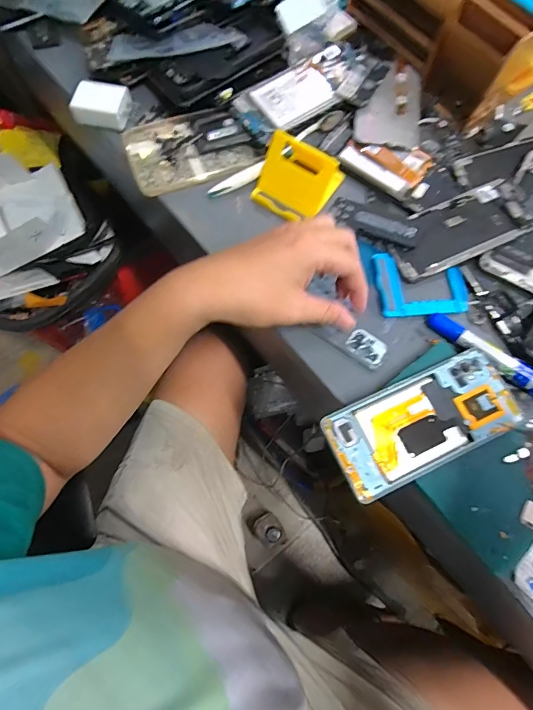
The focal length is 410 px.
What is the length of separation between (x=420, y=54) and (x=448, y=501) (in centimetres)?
46.8

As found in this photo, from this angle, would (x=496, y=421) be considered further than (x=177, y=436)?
No

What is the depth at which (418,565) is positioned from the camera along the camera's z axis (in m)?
0.971

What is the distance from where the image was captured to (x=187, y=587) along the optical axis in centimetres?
39.6

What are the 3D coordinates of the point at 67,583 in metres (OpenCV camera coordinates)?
(-0.133, 0.153, 0.276)

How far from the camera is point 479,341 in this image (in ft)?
1.237

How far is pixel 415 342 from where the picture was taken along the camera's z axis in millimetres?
391

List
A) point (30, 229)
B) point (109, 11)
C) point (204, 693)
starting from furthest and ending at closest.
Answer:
1. point (30, 229)
2. point (109, 11)
3. point (204, 693)

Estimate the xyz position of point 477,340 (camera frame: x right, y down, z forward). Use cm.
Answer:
(19.4, -1.4, 37.8)

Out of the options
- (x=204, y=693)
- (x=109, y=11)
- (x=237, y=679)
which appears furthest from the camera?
(x=109, y=11)

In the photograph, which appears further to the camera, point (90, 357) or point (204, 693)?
point (90, 357)

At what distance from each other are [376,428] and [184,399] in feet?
1.058

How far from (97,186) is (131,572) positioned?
2.478 ft

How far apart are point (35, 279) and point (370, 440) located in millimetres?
702

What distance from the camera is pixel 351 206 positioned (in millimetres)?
430

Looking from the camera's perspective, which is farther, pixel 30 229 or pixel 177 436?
pixel 30 229

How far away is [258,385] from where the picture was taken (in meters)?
0.870

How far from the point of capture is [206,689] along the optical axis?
267 millimetres

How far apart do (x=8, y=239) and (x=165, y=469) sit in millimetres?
478

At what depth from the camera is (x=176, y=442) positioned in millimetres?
557

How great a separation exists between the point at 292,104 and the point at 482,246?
9.84 inches

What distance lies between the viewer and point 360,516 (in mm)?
1029

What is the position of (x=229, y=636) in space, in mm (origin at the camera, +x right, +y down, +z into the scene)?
(-32, 246, 359)
